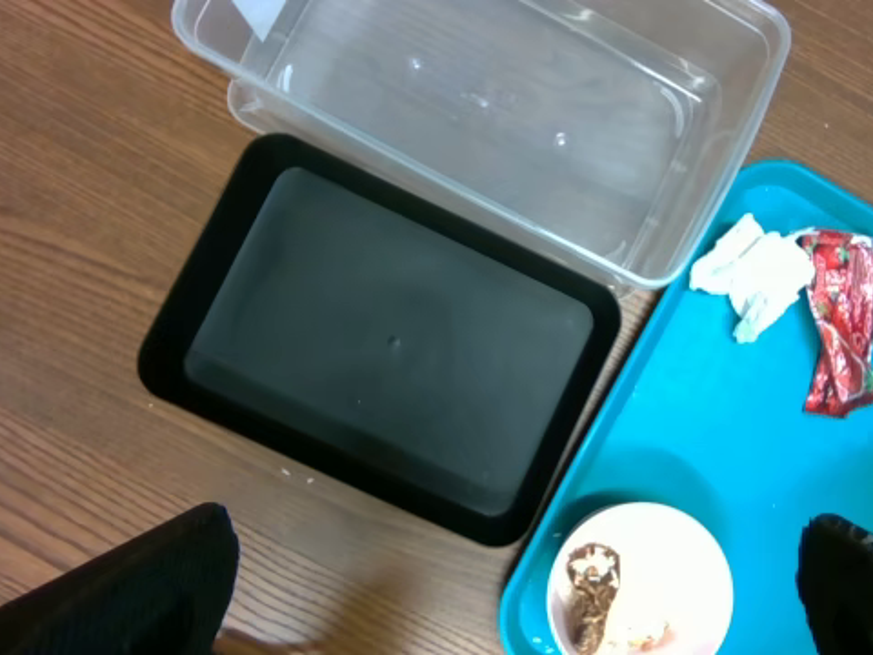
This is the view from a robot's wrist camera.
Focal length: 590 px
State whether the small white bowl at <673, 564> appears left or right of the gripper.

Easy: right.

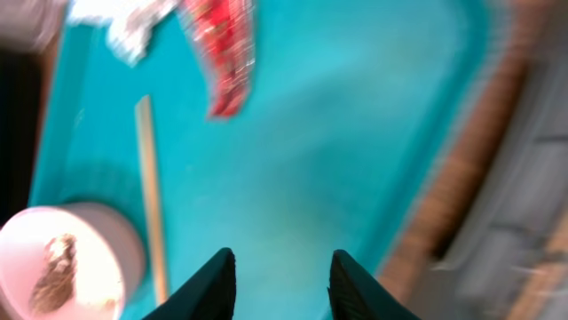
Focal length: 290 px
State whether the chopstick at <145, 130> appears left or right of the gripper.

Easy: left.

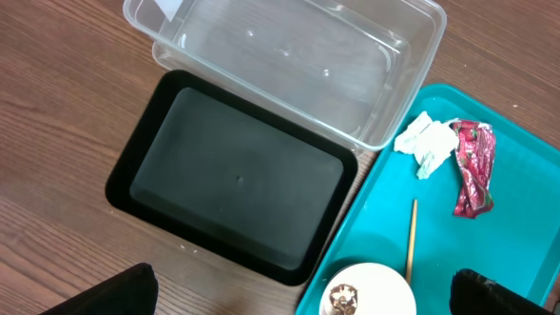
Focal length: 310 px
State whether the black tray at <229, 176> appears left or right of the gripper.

Easy: left.

